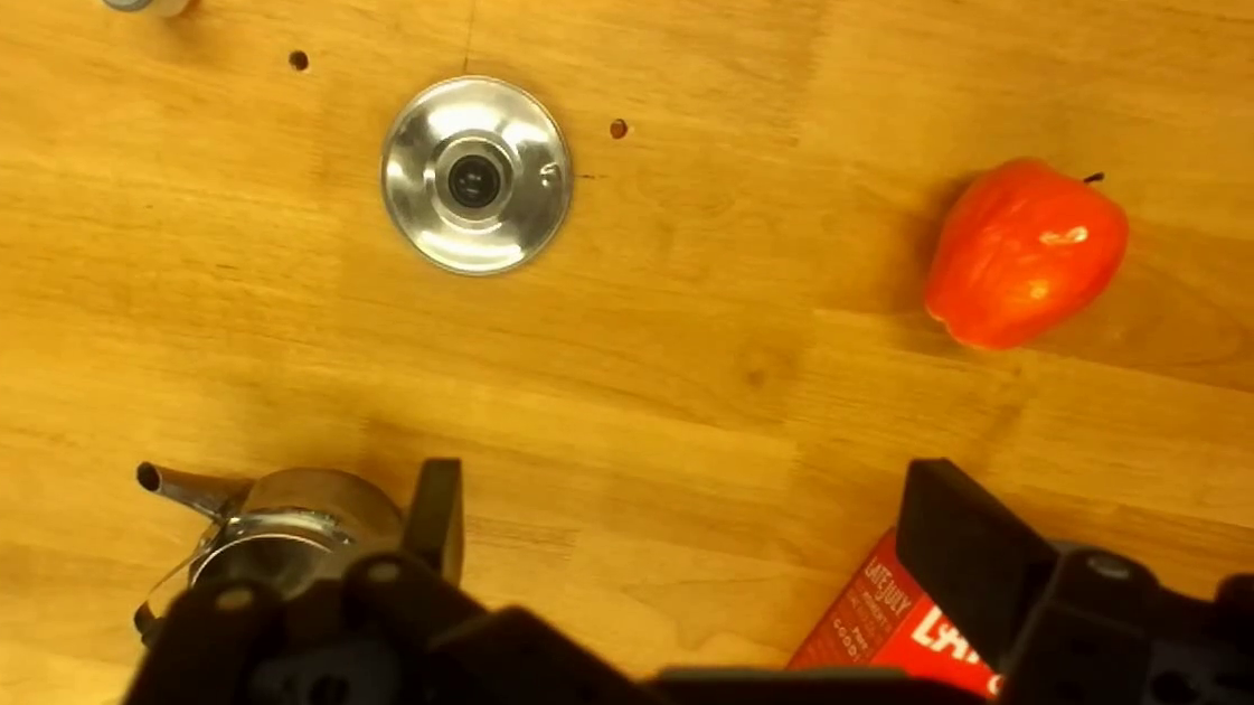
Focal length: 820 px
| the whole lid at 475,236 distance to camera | 16.0 inches. |
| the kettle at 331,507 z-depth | 16.7 inches. |
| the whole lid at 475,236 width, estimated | 3.7 inches. |
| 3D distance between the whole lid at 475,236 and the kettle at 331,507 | 6.2 inches. |
